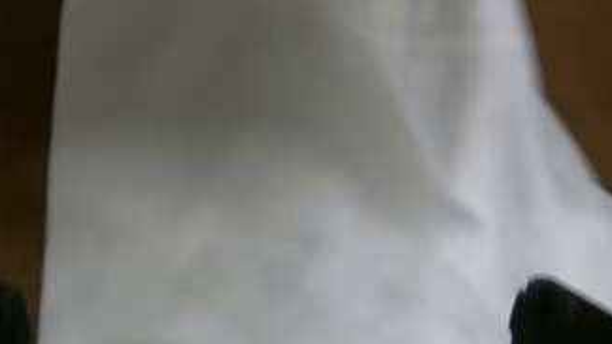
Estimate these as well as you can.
Q: Estimate the straight-line distance from the gripper tips to the white cloth at (325,186). Report lengths in millimetres. Leave out the unit.
A: 80
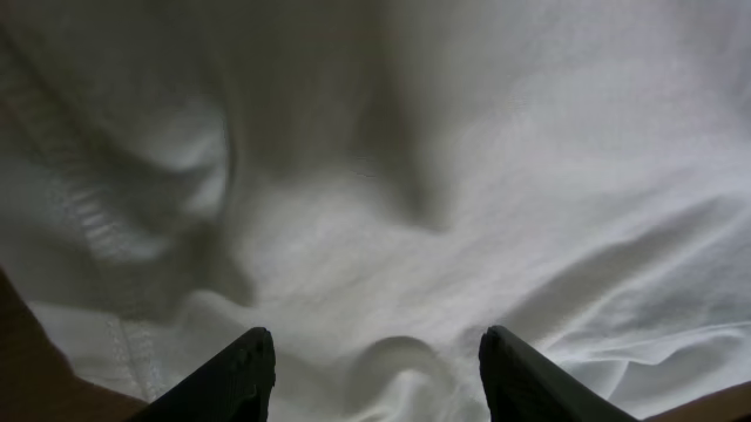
Q: Estimate the straight-line distance from the gripper tips to the white cloth at (371,176). Report lengths in millimetres. Leave out the unit.
A: 43
